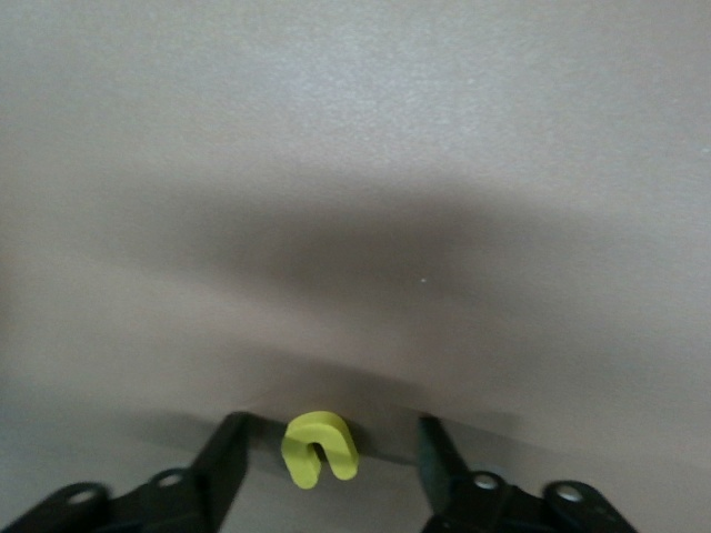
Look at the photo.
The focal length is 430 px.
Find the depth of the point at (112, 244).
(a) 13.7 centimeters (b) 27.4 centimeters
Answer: a
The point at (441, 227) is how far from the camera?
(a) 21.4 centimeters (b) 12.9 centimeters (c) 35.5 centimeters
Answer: b
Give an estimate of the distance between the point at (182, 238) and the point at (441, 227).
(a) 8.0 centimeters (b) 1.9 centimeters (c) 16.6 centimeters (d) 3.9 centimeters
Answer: a
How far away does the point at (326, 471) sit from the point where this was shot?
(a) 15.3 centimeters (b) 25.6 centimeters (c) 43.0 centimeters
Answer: a
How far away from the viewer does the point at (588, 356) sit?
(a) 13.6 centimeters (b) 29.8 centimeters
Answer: a
